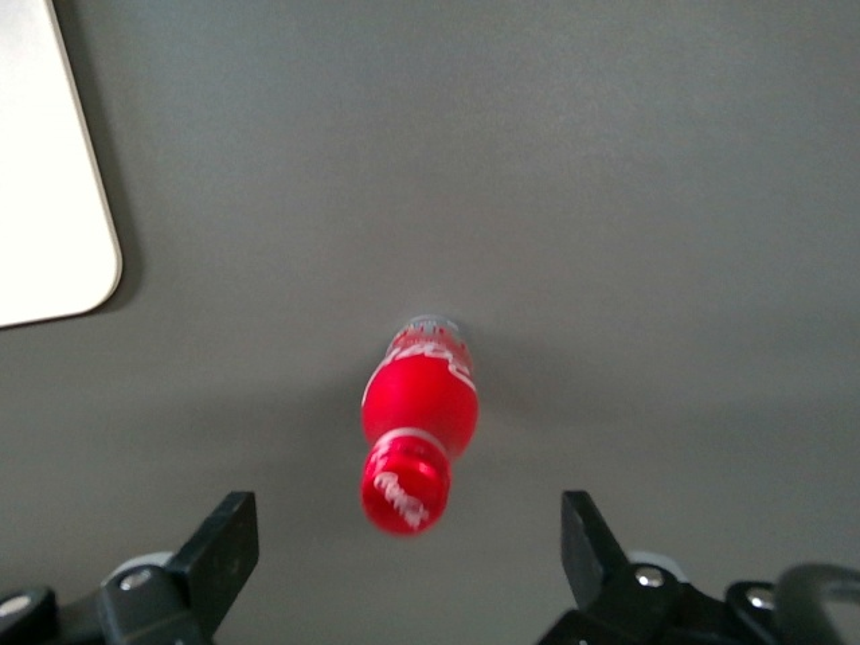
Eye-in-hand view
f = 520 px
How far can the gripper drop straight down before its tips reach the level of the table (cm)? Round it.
17 cm
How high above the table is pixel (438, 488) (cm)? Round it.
17 cm
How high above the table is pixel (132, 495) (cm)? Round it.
0 cm
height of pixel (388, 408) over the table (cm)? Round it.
13 cm
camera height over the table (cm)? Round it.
32 cm
